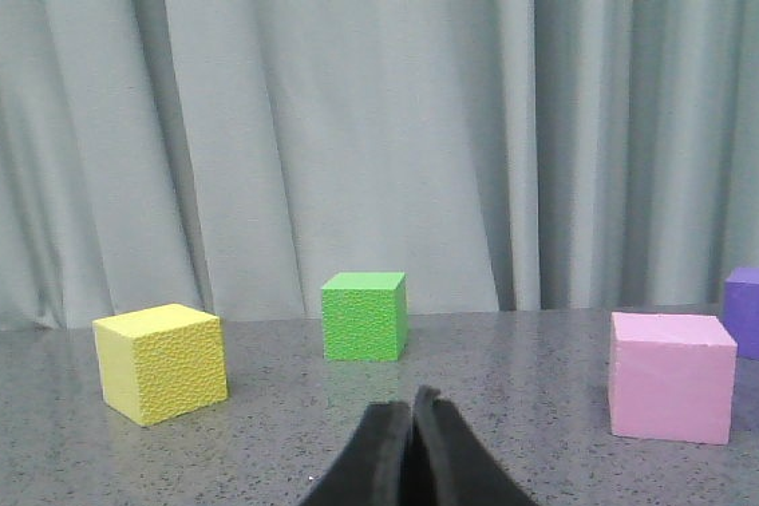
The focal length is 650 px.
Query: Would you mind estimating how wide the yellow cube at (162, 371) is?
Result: 8.1 centimeters
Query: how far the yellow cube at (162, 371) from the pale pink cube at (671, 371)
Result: 30.8 centimeters
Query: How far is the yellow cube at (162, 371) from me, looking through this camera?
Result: 42.1 centimeters
